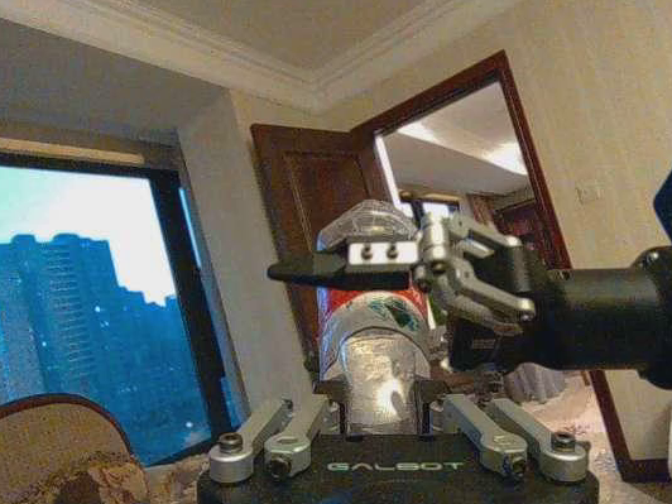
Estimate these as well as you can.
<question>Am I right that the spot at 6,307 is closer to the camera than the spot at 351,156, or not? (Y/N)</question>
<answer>Y</answer>
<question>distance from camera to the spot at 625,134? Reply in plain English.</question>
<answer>Close to 200 centimeters.</answer>
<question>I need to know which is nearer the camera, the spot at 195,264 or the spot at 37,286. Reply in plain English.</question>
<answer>The spot at 37,286 is nearer.</answer>
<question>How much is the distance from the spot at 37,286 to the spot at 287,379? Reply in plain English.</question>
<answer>I'd say 117 centimeters.</answer>
